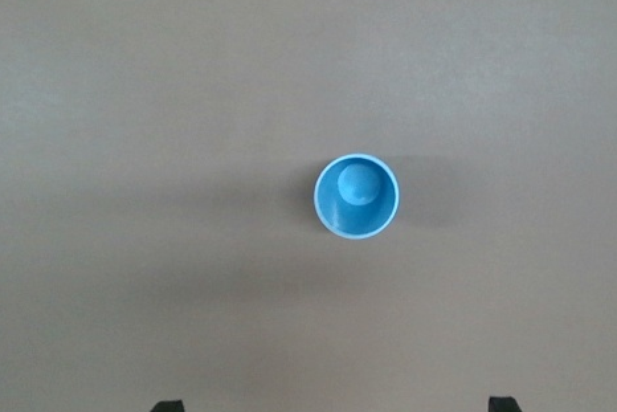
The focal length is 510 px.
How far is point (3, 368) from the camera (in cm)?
63.0
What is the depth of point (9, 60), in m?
0.56
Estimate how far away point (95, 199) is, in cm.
58.6
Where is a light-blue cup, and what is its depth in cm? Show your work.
Location: (358, 195)
Endpoints: (314, 196), (399, 196)
Size in pixels = 399 − 314 = 85 px
Actual size ≈ 8.7 cm
Depth = focal length × actual size / size in pixels = 510 × 8.7 / 85 = 52.2 cm
